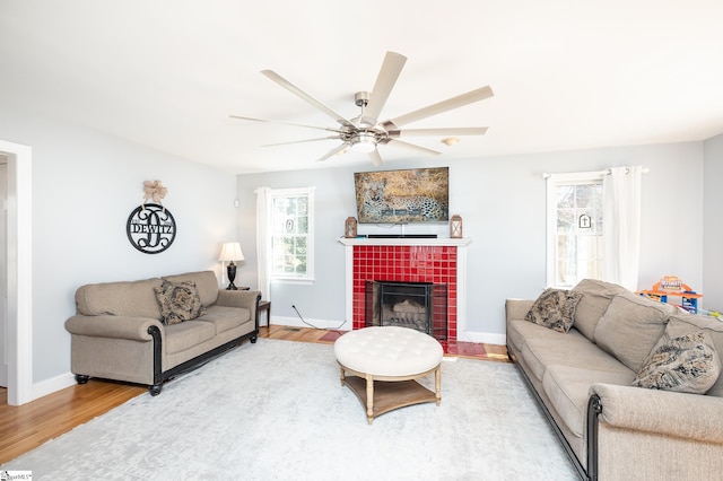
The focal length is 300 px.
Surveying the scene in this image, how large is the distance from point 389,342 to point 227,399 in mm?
1411

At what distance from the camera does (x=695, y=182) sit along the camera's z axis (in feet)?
10.7

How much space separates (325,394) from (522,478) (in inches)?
58.3

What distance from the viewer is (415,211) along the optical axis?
4.02 metres

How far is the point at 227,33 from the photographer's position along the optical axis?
155 cm

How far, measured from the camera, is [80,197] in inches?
112

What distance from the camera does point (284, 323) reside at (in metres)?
4.66

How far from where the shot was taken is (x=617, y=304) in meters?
2.30

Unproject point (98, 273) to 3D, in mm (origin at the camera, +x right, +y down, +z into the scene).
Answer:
(-2620, 332, 2980)

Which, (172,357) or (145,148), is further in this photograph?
(145,148)

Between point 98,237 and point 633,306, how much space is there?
15.3ft

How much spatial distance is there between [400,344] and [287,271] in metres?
2.71

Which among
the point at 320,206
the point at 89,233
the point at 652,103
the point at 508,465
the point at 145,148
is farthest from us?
the point at 320,206

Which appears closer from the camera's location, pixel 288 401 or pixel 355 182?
pixel 288 401

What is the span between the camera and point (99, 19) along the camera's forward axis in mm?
1459

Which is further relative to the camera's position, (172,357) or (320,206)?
(320,206)

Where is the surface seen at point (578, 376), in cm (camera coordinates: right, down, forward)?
(133, 83, 182)

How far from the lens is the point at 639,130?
2930 mm

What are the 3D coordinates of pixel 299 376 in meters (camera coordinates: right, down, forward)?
(-0.59, 1.31, 2.88)

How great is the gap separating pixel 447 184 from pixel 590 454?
295cm

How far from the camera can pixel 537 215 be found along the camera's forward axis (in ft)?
12.2

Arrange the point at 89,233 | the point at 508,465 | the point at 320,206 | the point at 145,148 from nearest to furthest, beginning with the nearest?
the point at 508,465, the point at 89,233, the point at 145,148, the point at 320,206

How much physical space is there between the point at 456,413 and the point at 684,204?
3.46 metres
